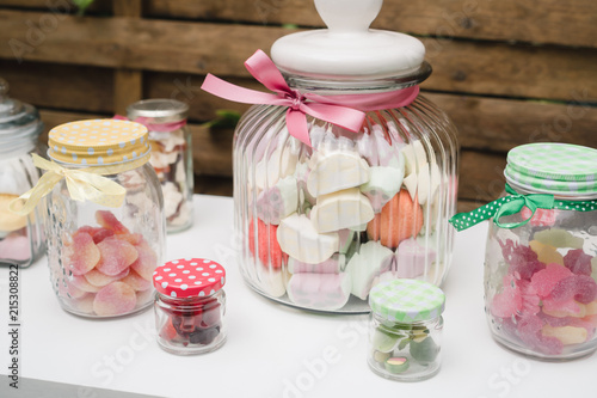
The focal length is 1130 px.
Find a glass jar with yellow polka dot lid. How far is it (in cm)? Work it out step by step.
Location: (99, 215)
Endpoints: (92, 122), (109, 316)
Apparent size = sqrt((109 - 92)^2 + (316 - 122)^2) = 195 px
True size: about 13.4 cm
Depth = focal length * true size / apparent size = 1130 * 13.4 / 195 = 77.7 cm
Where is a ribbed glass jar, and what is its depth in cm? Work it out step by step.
Location: (345, 199)
Endpoints: (240, 261), (455, 132)
Apparent size = sqrt((455 - 240)^2 + (261 - 132)^2) = 251 px
True size: about 17.1 cm
Depth = focal length * true size / apparent size = 1130 * 17.1 / 251 = 77.0 cm
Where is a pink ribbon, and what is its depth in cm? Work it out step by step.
Location: (306, 100)
Endpoints: (203, 84), (408, 103)
Apparent size = sqrt((408 - 203)^2 + (103 - 84)^2) = 206 px
True size: about 14.0 cm
Depth = focal length * true size / apparent size = 1130 * 14.0 / 206 = 76.8 cm
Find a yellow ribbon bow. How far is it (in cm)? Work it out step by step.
Location: (74, 184)
Endpoints: (11, 202), (122, 187)
Apparent size = sqrt((122 - 11)^2 + (202 - 187)^2) = 112 px
True size: about 7.5 cm
Depth = focal length * true size / apparent size = 1130 * 7.5 / 112 = 75.7 cm
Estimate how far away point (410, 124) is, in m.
0.779
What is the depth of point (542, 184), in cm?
70.4
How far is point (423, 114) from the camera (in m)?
0.798
